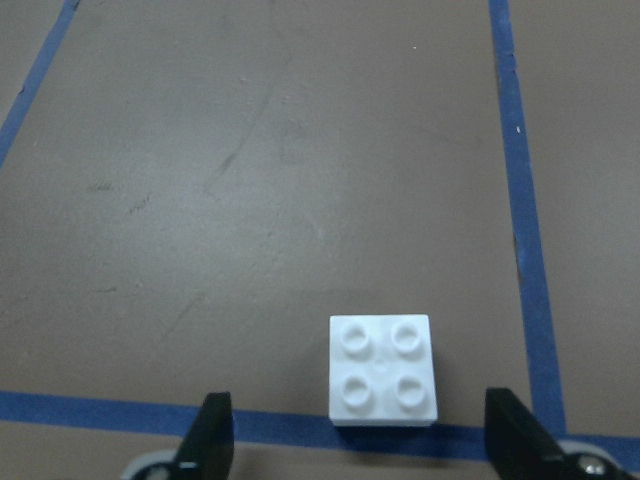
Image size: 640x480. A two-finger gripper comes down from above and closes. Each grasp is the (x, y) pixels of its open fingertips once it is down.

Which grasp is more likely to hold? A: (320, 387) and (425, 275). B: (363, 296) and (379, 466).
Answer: B

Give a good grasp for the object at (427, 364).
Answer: [[299, 375], [463, 373]]

